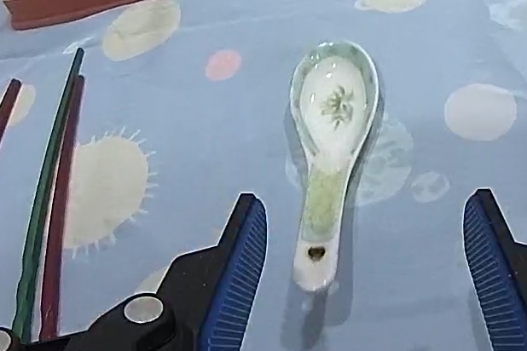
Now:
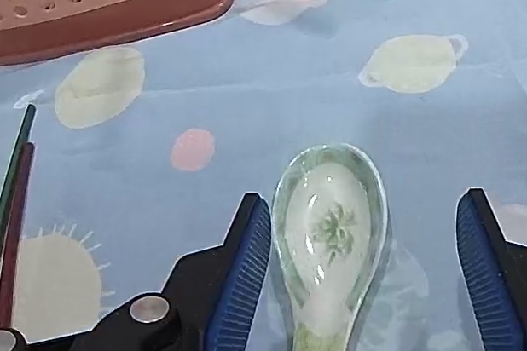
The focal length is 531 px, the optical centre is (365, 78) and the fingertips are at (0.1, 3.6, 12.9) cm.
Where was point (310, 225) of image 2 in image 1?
[319, 103]
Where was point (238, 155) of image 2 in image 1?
[260, 64]
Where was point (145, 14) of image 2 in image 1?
out of view
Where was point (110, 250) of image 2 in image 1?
[155, 142]
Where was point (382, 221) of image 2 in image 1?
[375, 94]
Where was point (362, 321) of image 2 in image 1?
[361, 169]
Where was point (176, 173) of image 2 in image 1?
[211, 82]
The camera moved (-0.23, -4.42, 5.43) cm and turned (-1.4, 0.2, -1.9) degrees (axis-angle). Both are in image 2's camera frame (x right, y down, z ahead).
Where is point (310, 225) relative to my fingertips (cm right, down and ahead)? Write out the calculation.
Match in image 1: (319, 103)
Lens distortion: small
Without the rotation = (319, 103) rotated by (1.4, -0.2, 1.9) degrees = (317, 88)
Disparity in y = 88 - 225 = -137 px
Pixels from centre = 88 - 78 = 10 px
Depth = (focal length · move down - pixels from centre · move ahead) / disparity = (531 · (-4.42) - 10 · 5.43) / (-137) = (-2347.02 - 54.3) / (-137) = -2401.32 / (-137) = 17.5 cm
Right of the camera ≈ -1.9 cm
Down from the camera ≈ 5.0 cm
From the fingertips = (right, down, depth) - fingertips = (-1.9, 5.0, 17.5) - (0.1, 3.6, 12.9) = (-2.0, 1.4, 4.6) cm
Would closing now pinch that exact spot? no
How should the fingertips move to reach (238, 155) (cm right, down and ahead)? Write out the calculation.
Match in image 1: (260, 64)
Lens distortion: small
Without the rotation = (260, 64) rotated by (1.4, -0.2, 1.9) degrees = (259, 47)
Disparity in y = 47 - 155 = -108 px
Pixels from centre = 47 - 78 = -31 px
Depth = (focal length · move down - pixels from centre · move ahead) / disparity = (531 · (-4.42) - (-31) · 5.43) / (-108) = (-2347.02 - (-168.33)) / (-108) = -2178.69 / (-108) = 20.2 cm
Right of the camera ≈ -5.0 cm
Down from the camera ≈ 3.0 cm
From the fingertips = (right, down, depth) - fingertips = (-5.0, 3.0, 20.2) - (0.1, 3.6, 12.9) = (-5.1, -0.6, 7.3) cm
Would closing now pinch that exact spot? no
